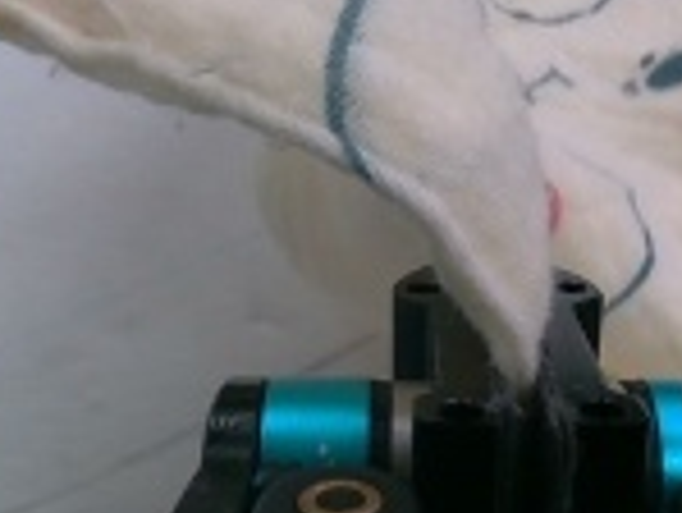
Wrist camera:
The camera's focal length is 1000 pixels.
How far does the camera sit from the surface at x=235, y=359?
[1] 15.1 cm
[2] 29.2 cm
[3] 108.4 cm
[4] 56.3 cm
[1] 15.1 cm
Please tell me the depth of the surface at x=135, y=322 as seen from the camera.
[1] 15.2 cm
[2] 5.9 cm
[3] 9.5 cm
[4] 3.7 cm
[1] 15.2 cm
what depth is the surface at x=341, y=313 at
[1] 16.0 cm
[2] 35.9 cm
[3] 53.8 cm
[4] 23.9 cm
[1] 16.0 cm
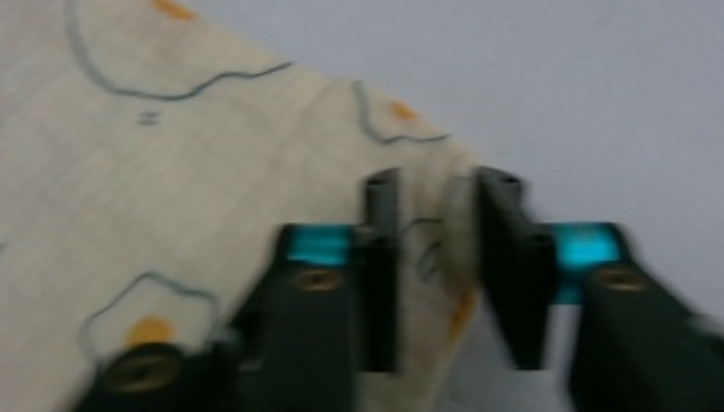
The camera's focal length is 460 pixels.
How far does the camera sit from the surface at x=418, y=280?
[1] 4.9 cm
[2] 9.3 cm
[3] 17.7 cm
[2] 9.3 cm
Please tell me the depth of the surface at x=225, y=17 as seen from the camera.
[1] 26.1 cm
[2] 84.5 cm
[3] 47.0 cm
[4] 14.5 cm
[4] 14.5 cm
what depth is the surface at x=670, y=190 at
[1] 3.7 cm
[2] 11.0 cm
[3] 6.4 cm
[2] 11.0 cm
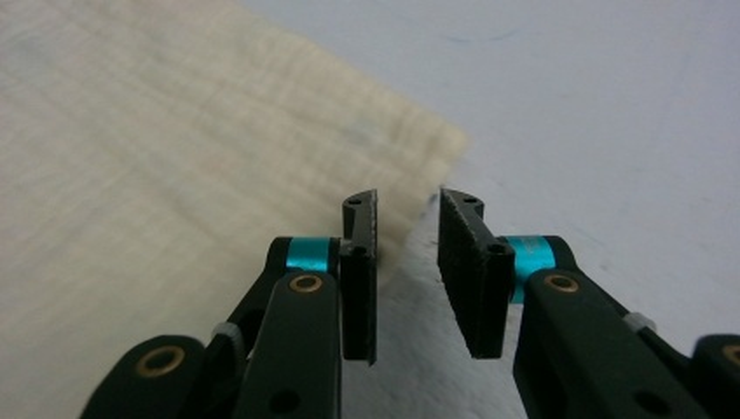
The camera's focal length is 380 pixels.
How far does the camera sit from the surface at x=63, y=140?
[1] 26.3 cm
[2] 12.4 cm
[2] 12.4 cm
Please tell me the depth of the surface at x=480, y=103 as seen from the camera.
[1] 15.2 cm
[2] 10.1 cm
[1] 15.2 cm
what depth is the surface at x=697, y=91 at
[1] 17.0 cm
[2] 27.1 cm
[3] 43.2 cm
[1] 17.0 cm
